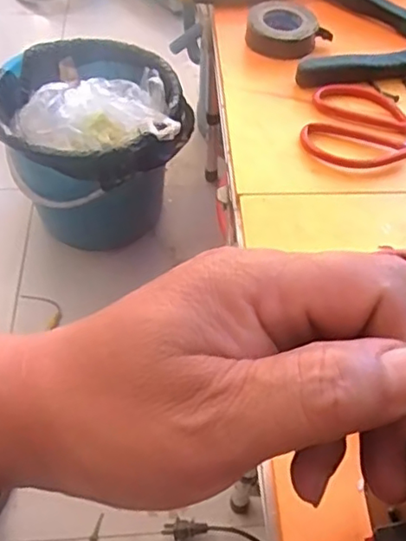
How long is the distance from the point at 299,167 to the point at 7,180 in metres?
0.82

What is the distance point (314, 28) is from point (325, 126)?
0.314 feet

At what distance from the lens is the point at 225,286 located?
0.537 ft

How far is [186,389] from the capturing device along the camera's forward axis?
6.03 inches

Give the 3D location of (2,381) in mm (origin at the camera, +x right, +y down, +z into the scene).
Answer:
(-59, 32, 179)

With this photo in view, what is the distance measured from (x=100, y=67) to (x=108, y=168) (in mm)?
204

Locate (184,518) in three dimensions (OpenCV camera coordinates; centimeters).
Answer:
(-2.2, 30.8, 75.4)

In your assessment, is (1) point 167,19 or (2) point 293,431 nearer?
(2) point 293,431

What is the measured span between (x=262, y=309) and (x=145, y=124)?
2.248ft

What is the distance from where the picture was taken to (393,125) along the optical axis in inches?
15.73

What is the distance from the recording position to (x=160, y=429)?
6.02 inches

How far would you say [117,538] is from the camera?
75.1cm

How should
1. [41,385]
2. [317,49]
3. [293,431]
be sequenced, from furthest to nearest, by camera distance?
[317,49] > [41,385] > [293,431]

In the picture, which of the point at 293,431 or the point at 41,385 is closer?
the point at 293,431

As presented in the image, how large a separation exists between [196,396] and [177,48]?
3.180 ft

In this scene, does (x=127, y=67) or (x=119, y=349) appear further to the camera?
(x=127, y=67)

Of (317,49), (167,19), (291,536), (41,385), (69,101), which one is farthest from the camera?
(167,19)

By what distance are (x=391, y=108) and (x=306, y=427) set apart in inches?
12.85

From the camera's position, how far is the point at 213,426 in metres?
0.15

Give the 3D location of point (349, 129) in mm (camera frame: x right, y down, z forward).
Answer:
(99, -96, 396)

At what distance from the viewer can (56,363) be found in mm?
174

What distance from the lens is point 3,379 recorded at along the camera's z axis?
17.9 centimetres

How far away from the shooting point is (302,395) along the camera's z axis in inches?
5.70
